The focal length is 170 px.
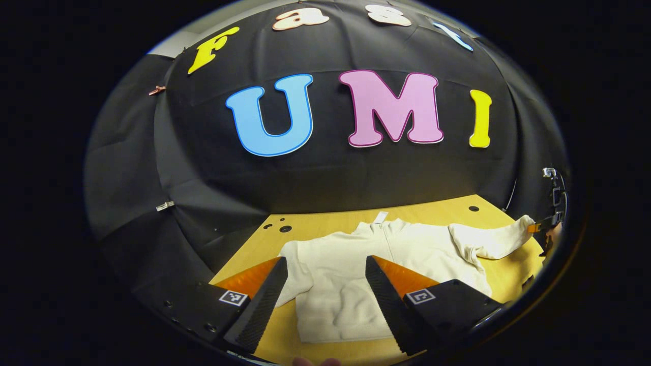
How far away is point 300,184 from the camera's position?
0.642m

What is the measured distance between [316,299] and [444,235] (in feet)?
1.555

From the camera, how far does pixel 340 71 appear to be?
412 millimetres

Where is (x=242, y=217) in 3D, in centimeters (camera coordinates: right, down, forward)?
(-41.1, 17.2, 72.7)

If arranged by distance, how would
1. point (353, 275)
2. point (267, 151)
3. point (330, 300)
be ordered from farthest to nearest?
1. point (267, 151)
2. point (353, 275)
3. point (330, 300)

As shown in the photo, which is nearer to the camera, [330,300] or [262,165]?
[330,300]

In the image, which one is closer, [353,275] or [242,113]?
[353,275]

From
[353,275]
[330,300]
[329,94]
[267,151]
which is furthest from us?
[267,151]

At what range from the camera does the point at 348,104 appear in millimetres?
471

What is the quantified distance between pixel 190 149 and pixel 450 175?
120.0 cm

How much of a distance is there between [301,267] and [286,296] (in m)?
0.109

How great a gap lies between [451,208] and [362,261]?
506mm

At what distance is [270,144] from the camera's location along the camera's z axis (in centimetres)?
54.8

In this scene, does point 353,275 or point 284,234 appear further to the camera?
point 284,234

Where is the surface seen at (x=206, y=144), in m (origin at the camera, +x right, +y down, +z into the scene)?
(-0.516, -0.215, 0.553)

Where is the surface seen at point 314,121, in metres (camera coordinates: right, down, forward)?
(-0.036, -0.251, 0.507)

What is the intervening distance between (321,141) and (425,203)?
562mm

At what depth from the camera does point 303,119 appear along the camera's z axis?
50.2cm

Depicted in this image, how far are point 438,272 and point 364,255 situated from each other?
226mm

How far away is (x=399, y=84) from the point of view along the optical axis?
0.405 m

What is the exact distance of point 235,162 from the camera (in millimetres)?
598

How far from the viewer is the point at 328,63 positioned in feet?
1.317

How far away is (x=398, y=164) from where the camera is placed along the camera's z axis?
1.842ft
